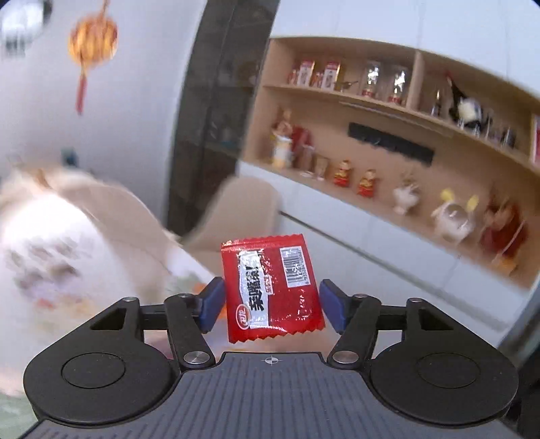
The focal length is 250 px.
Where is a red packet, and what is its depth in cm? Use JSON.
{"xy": [272, 296], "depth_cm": 13.9}
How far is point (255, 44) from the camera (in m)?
1.263
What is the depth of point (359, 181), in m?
1.260
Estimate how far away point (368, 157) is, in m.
1.220
